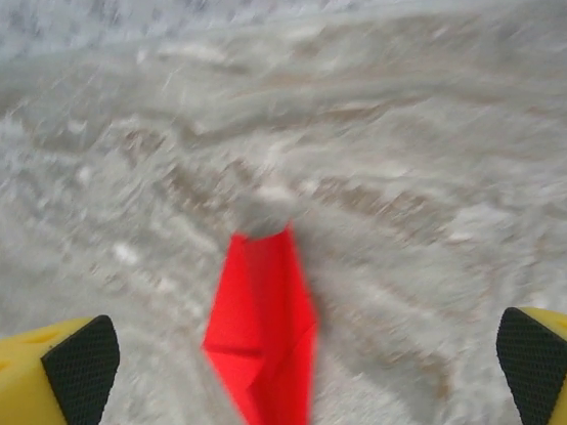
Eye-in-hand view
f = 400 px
tool tip to the red plane seen at (263, 328) ... 9.2 inches
